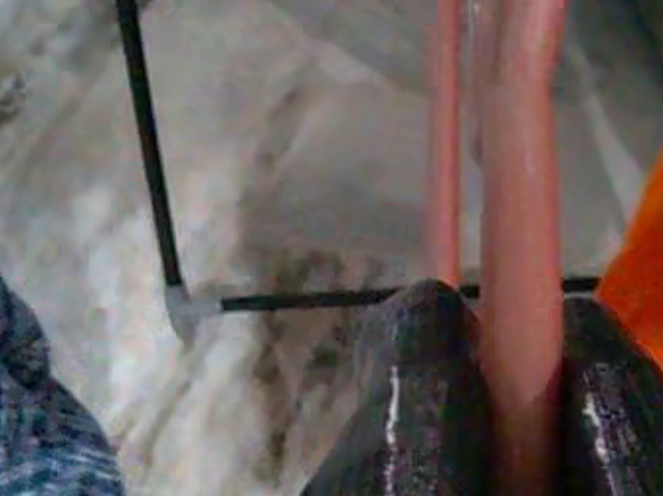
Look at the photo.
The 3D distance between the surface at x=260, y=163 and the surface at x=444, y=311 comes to 38.0 inches.
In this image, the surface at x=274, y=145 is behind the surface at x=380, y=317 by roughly 38.1 inches.
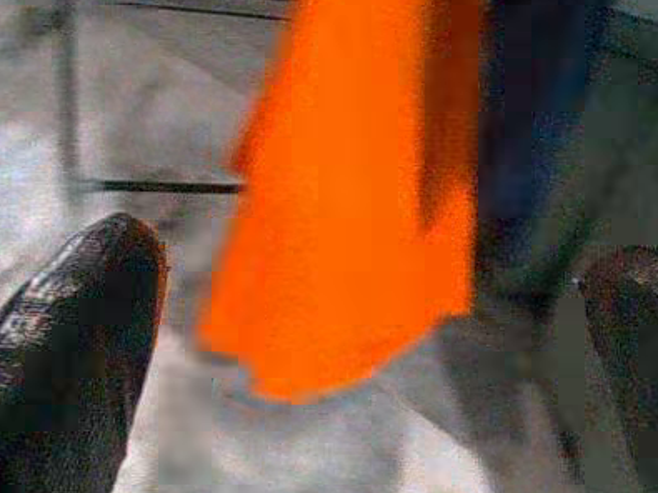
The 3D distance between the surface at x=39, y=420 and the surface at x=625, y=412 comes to 3.0 inches.
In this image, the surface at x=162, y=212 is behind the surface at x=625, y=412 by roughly 39.8 inches.
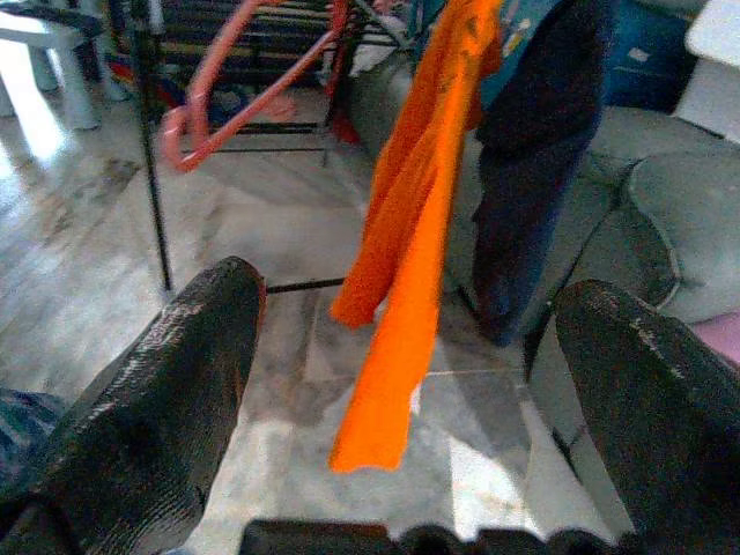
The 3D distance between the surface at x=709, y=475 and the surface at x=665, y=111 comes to 40.3 inches.
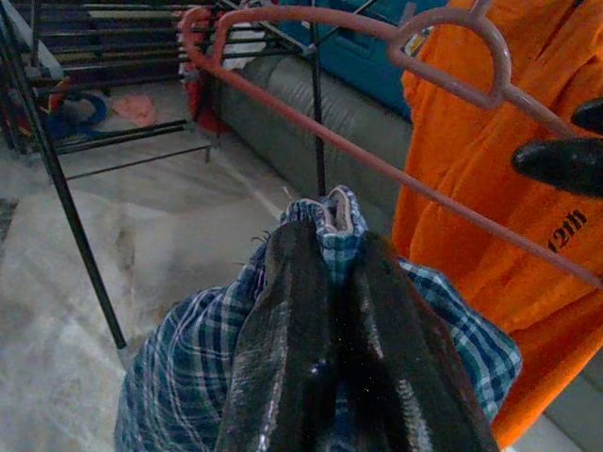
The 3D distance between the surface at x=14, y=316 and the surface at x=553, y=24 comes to 39.5 inches.
